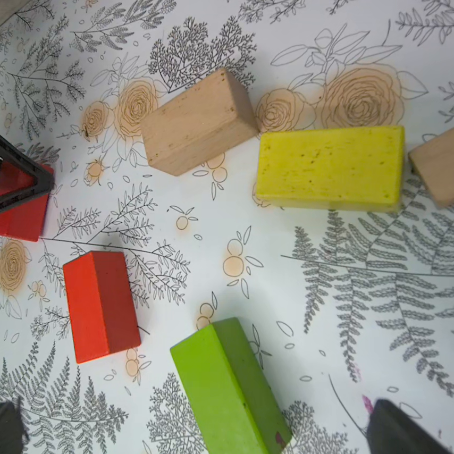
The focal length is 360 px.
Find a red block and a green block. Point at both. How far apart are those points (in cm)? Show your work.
Red block: pixel (101, 305), depth ≈ 21.7 cm
Green block: pixel (243, 425), depth ≈ 16.1 cm
Offset across the image ≈ 8.6 cm
Depth offset = 21.7 - 16.1 = 5.6 cm
Straight-line distance = √(offset across the image² + depth offset²) = √(8.6² + 5.6²) = 10.3 cm
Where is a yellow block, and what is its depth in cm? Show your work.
Location: (338, 168)
Opposite edges: (258, 168), (402, 168)
Apparent size = 402 - 258 = 144 px
Real size ≈ 5.9 cm
Distance = focal length · real size / apparent size = 360 · 5.9 / 144 = 14.8 cm
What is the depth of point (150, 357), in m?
0.23
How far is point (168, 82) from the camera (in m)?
0.25
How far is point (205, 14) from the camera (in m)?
0.24
